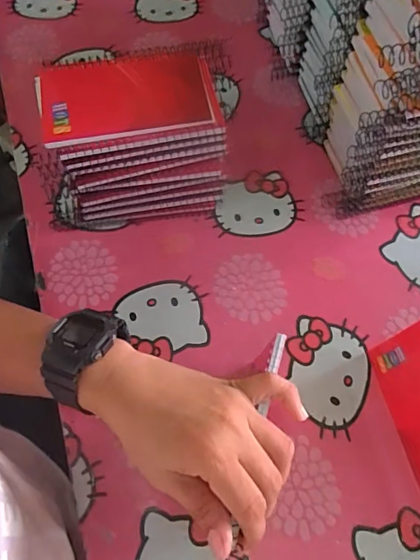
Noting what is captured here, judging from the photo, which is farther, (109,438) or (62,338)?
(109,438)

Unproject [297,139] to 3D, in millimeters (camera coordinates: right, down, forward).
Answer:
(92, -149, 490)

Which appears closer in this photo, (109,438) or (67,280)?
(109,438)

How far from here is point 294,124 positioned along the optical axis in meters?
0.499

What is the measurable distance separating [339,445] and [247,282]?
152 mm

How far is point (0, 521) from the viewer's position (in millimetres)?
247

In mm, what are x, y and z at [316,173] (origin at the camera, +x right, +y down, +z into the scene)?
(107, -107, 468)

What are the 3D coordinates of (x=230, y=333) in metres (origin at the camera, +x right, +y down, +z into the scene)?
(0.018, 0.045, 0.397)

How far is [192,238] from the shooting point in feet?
1.427

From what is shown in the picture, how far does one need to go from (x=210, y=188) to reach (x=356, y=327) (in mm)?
178

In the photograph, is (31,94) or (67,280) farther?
(31,94)

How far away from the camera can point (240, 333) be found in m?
0.397

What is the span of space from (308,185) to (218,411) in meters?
0.278

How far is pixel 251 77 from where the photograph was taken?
52.6 cm

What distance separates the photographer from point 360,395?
0.379 m

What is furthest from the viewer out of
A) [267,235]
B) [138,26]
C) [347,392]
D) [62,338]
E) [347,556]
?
[138,26]

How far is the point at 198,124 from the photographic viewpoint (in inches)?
13.93

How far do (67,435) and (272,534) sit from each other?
0.167 meters

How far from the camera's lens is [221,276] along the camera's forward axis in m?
0.417

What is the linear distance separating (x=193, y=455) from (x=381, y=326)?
225 mm

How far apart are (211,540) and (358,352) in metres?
0.204

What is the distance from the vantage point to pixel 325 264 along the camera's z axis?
16.81 inches

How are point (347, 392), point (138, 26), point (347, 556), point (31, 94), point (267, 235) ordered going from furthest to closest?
point (138, 26) → point (31, 94) → point (267, 235) → point (347, 392) → point (347, 556)
